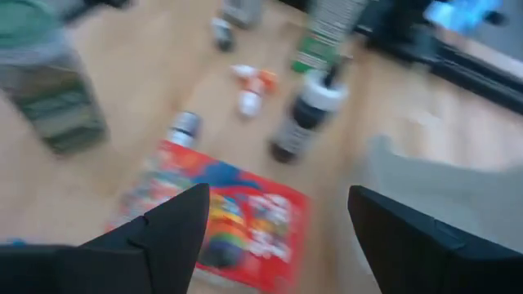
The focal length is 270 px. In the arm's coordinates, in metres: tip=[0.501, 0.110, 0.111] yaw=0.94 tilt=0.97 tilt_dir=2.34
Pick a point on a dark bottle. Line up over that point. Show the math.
Dark bottle: pixel (306, 110)
Spot straight below the gripper: (245, 242)
Error right in the image ≈ 0.036 m
Error up in the image ≈ 0.090 m
Image right, in the arm's axes = (cos(yaw), sin(yaw)) = (cos(0.94), sin(0.94)) = (0.590, 0.808)
Image up, in the arm's axes = (-sin(yaw), cos(yaw)) = (-0.808, 0.590)
Move = error right × image right + error up × image up = 0.036 × (0.590, 0.808) + 0.090 × (-0.808, 0.590) = (-0.051, 0.082) m
Goal = tip + move = (0.501, 0.110) + (-0.051, 0.082) = (0.450, 0.192) m
Length of the move = √((-0.051)² + 0.082²) = 0.097 m
Already lined up (within 0.02 m)? 0.097 ≥ 0.02, so no
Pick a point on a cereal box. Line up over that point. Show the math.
Cereal box: pixel (216, 216)
Spot straight below the gripper: (245, 242)
Error right in the image ≈ -0.020 m
Error up in the image ≈ 0.015 m
Image right, in the arm's axes = (cos(yaw), sin(yaw)) = (cos(0.94), sin(0.94)) = (0.590, 0.808)
Image up, in the arm's axes = (-sin(yaw), cos(yaw)) = (-0.808, 0.590)
Move = error right × image right + error up × image up = -0.020 × (0.590, 0.808) + 0.015 × (-0.808, 0.590) = (-0.024, -0.007) m
Goal = tip + move = (0.501, 0.110) + (-0.024, -0.007) = (0.477, 0.103) m
Length of the move = √((-0.024)² + (-0.007)²) = 0.025 m
Already lined up (within 0.02 m)? 0.025 ≥ 0.02, so no
